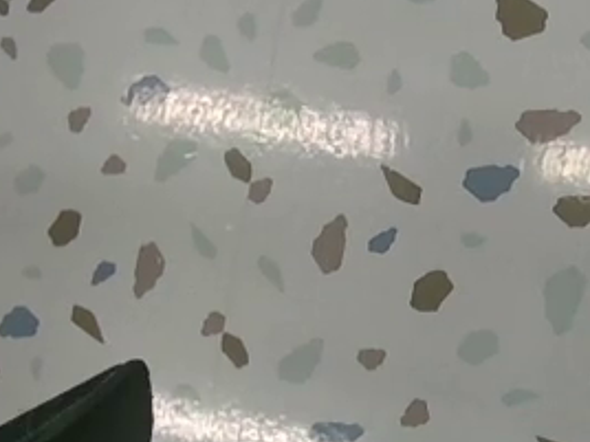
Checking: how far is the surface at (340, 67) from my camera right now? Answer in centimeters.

31.0 cm

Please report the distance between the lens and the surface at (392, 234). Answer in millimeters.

297 mm

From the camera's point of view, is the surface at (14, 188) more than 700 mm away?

no

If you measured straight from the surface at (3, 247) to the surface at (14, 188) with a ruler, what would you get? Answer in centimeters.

2.4 cm

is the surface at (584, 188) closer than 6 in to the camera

no

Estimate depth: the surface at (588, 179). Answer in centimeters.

27.5 cm

